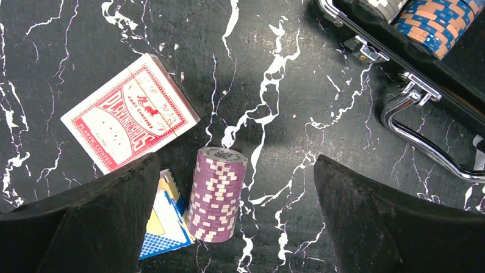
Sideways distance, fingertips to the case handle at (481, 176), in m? Right: 0.204 meters
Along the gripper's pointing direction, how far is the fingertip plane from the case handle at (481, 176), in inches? 1.1 inches
